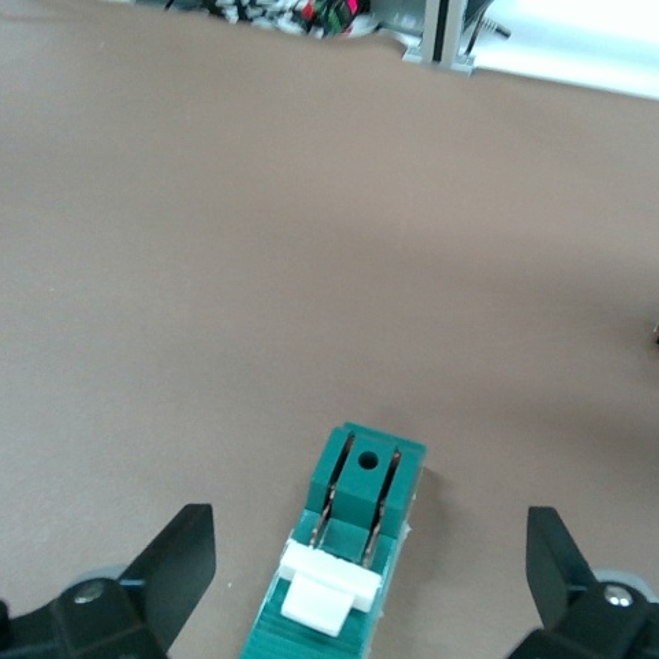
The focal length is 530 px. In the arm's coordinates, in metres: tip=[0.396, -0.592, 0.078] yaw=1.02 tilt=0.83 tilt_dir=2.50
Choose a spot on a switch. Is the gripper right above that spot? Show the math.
Switch: at (342, 549)
Where the gripper would land: (365, 582)
Offset right in the image ≈ -0.010 m
Offset up in the image ≈ 0.016 m
Image right, in the arm's axes = (cos(yaw), sin(yaw)) = (cos(1.02), sin(1.02)) = (0.523, 0.852)
Image up, in the arm's axes = (-sin(yaw), cos(yaw)) = (-0.852, 0.523)
Move = offset right × image right + offset up × image up = -0.010 × (0.523, 0.852) + 0.016 × (-0.852, 0.523) = (-0.019, 0.000) m
Goal = tip + move = (0.396, -0.592) + (-0.019, 0.000) = (0.377, -0.592) m
Length of the move = √((-0.019)² + 0.000²) = 0.019 m
Lined up (within 0.02 m)? 0.019 < 0.02, so yes
